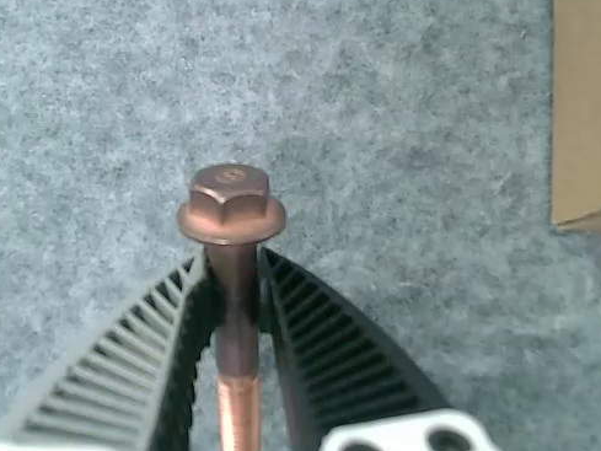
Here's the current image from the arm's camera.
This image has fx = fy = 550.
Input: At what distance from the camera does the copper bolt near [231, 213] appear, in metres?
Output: 0.104 metres
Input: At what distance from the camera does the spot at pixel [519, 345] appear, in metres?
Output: 0.148 metres
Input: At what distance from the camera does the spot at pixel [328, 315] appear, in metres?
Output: 0.105 metres
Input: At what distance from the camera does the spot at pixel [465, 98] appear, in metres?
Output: 0.157 metres
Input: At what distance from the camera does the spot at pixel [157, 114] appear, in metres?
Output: 0.151 metres
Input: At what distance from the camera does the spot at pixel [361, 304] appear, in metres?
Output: 0.148 metres
